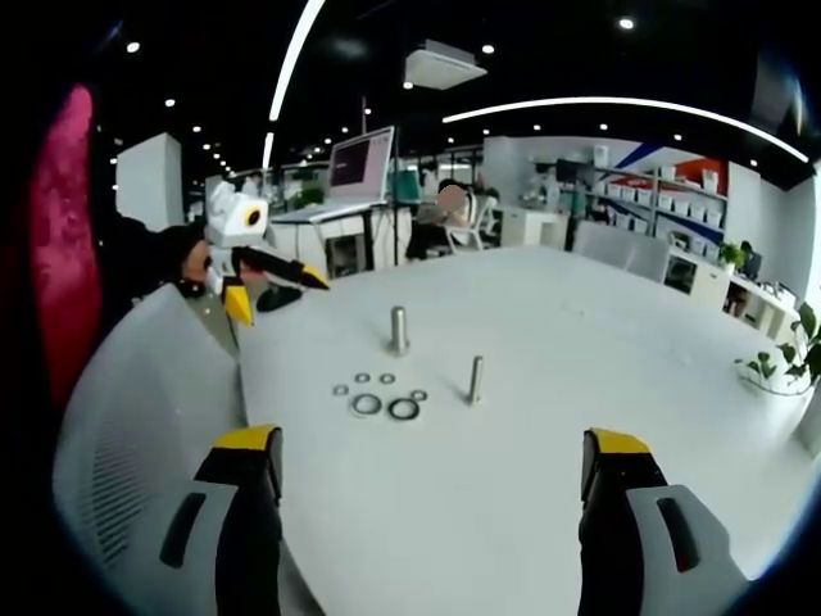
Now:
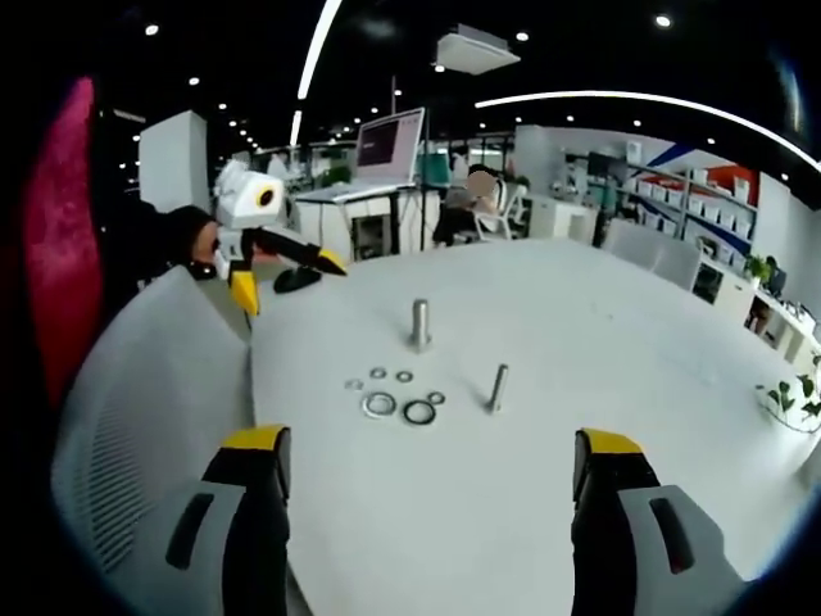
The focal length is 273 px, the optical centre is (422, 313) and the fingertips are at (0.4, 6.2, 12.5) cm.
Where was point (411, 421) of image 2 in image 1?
[396, 417]
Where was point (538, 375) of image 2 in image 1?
[515, 370]
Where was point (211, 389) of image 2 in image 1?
[203, 403]
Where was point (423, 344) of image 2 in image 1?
[403, 348]
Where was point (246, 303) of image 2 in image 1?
[241, 316]
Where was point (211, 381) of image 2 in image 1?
[203, 396]
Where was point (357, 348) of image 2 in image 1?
[340, 356]
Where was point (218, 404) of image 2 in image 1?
[211, 418]
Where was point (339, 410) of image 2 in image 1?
[327, 412]
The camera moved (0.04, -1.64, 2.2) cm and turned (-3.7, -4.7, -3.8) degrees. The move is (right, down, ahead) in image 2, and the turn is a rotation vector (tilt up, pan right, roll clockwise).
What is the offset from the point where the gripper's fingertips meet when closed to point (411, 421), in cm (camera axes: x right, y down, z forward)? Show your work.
Same point in image 1: (396, 417)
Lens distortion: small
Without the rotation = (396, 417) rotated by (3.7, 4.7, 3.8) degrees = (413, 396)
Parallax in y = 396 - 421 = -25 px
Pixels from centre = 396 - 313 = 83 px
Depth = (focal length · move down - pixels from centre · move ahead) / parallax = (273 · (-1.64) - 83 · 2.2) / (-25) = (-447.72 - 182.6) / (-25) = -630.32 / (-25) = 25.2 cm
Right of the camera ≈ -1.0 cm
Down from the camera ≈ 10.6 cm
Offset = (right, down, depth) - fingertips = (-1.0, 10.6, 25.2) - (0.4, 6.2, 12.5) = (-1.4, 4.4, 12.7) cm
Between the fingers? no
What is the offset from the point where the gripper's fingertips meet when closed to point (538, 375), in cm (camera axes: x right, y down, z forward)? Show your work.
Same point in image 1: (515, 370)
Lens distortion: too large to triangulate
Estimated depth ≈ 31.5 cm
Right of the camera ≈ 14.6 cm
Down from the camera ≈ 7.8 cm
Offset = (right, down, depth) - fingertips = (14.6, 7.8, 31.5) - (0.4, 6.2, 12.5) = (14.2, 1.6, 19.0) cm
Between the fingers? no
